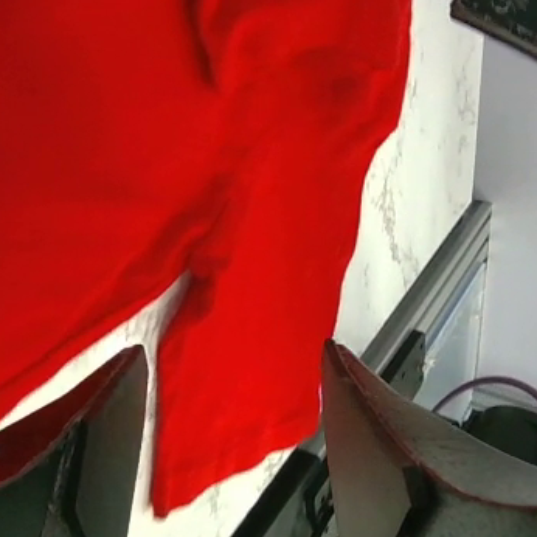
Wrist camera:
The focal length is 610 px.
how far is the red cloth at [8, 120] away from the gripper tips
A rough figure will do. 10 centimeters
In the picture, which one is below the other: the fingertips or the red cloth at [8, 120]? the fingertips
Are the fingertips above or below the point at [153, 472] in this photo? above
